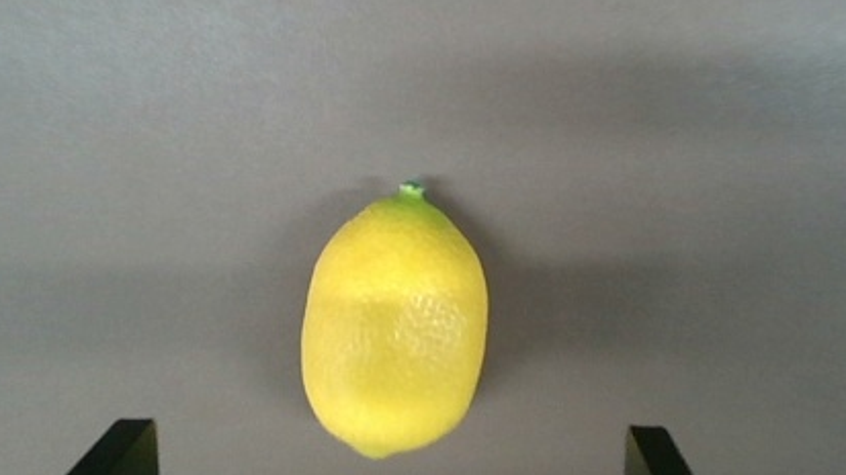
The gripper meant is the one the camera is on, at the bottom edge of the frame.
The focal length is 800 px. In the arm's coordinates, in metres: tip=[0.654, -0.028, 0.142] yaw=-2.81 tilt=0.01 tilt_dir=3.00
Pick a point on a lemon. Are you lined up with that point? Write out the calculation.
Lemon: pixel (392, 340)
Going straight down, the gripper lands at: (406, 339)
Error right in the image ≈ -0.004 m
Error up in the image ≈ 0.000 m
Image right, in the arm's axes = (cos(yaw), sin(yaw)) = (cos(-2.81), sin(-2.81)) = (-0.946, -0.326)
Image up, in the arm's axes = (-sin(yaw), cos(yaw)) = (0.326, -0.946)
Move = error right × image right + error up × image up = -0.004 × (-0.946, -0.326) + 0.000 × (0.326, -0.946) = (0.004, 0.001) m
Target = tip + move = (0.654, -0.028) + (0.004, 0.001) = (0.658, -0.027) m
Distance to move = √(0.004² + 0.001²) = 0.004 m
Lined up (within 0.02 m)? 0.004 < 0.02, so yes
